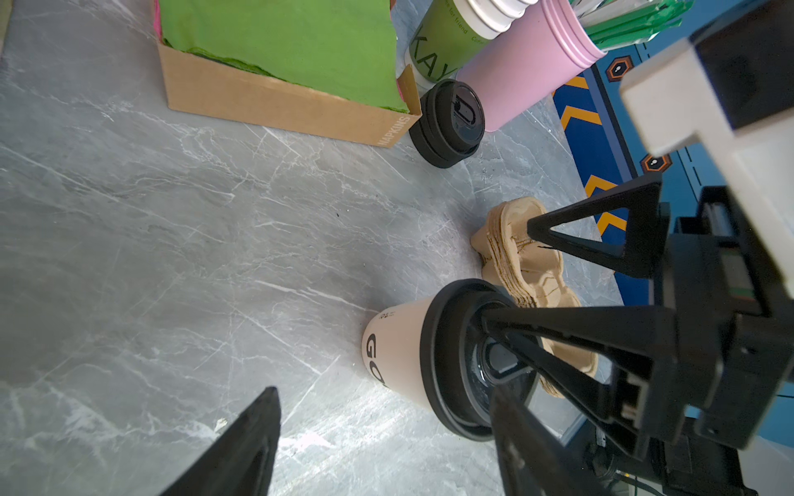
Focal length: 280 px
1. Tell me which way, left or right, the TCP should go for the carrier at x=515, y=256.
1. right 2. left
1.
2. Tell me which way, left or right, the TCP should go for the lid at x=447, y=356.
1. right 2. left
1.
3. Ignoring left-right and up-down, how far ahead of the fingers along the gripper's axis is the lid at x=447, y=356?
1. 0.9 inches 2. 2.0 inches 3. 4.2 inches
2.
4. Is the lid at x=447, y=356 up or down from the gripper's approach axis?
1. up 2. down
2.
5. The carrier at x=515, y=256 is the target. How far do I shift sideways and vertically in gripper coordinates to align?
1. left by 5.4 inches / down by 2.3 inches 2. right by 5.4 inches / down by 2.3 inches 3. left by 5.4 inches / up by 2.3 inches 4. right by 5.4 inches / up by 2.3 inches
2.
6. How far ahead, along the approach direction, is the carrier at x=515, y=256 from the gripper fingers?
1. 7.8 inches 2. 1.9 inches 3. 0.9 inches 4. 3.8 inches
1.
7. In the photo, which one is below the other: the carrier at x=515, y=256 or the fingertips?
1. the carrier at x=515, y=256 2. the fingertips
2.
